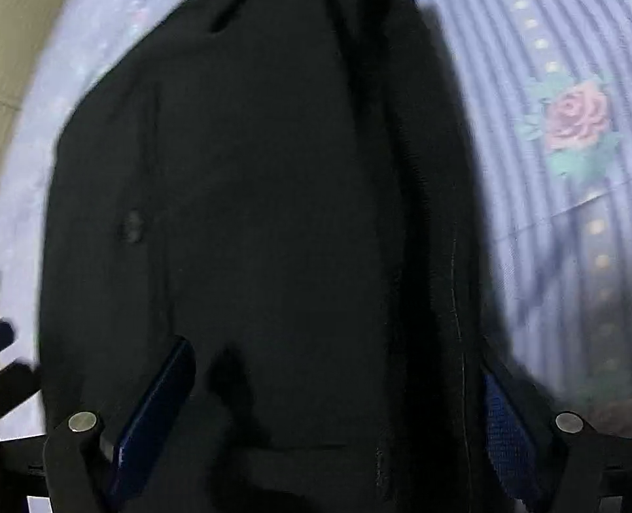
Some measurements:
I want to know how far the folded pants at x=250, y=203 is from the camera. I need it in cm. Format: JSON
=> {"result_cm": 13.0}
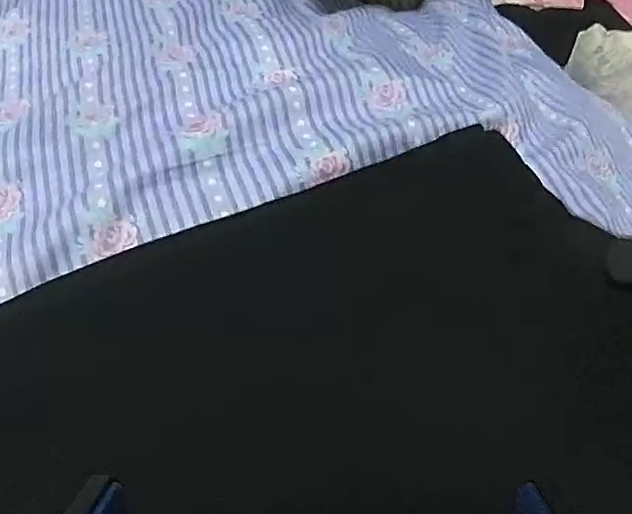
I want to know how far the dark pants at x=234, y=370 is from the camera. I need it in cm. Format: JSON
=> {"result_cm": 19.8}
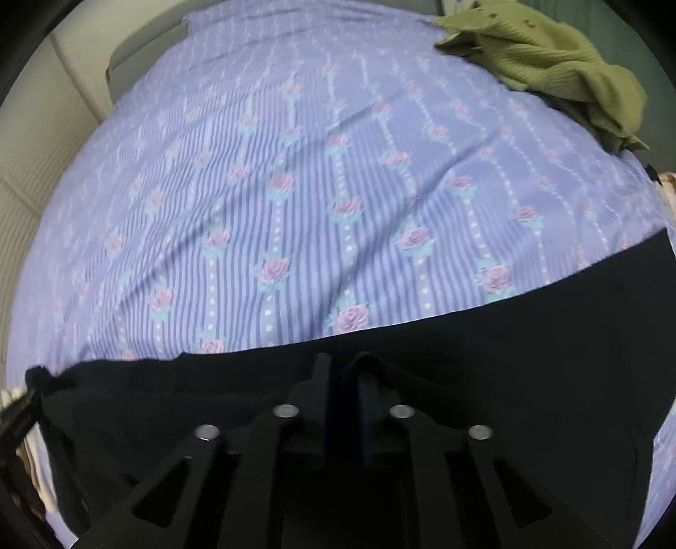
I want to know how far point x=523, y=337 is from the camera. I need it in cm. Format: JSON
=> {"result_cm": 12.9}
